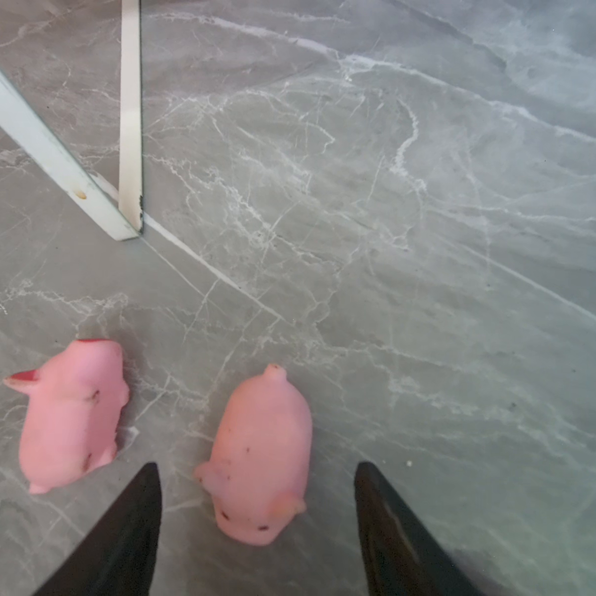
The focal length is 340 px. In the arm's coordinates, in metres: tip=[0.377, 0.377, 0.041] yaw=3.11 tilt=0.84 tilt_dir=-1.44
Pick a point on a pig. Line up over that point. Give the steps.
Pig: at (259, 453)
Where the gripper would land: (253, 478)
Offset right in the picture ≈ 0.002 m
Offset up in the picture ≈ 0.005 m
Picture right, in the arm's axes = (cos(yaw), sin(yaw)) = (cos(3.11), sin(3.11)) = (-1.000, 0.032)
Picture up, in the arm's axes = (-sin(yaw), cos(yaw)) = (-0.032, -1.000)
Move = offset right × picture right + offset up × picture up = 0.002 × (-1.000, 0.032) + 0.005 × (-0.032, -1.000) = (-0.002, -0.005) m
Target = tip + move = (0.377, 0.377) + (-0.002, -0.005) = (0.375, 0.372) m
Length of the move = √((-0.002)² + (-0.005)²) = 0.005 m
Lined up before moving (within 0.02 m)? 0.005 < 0.02, so yes
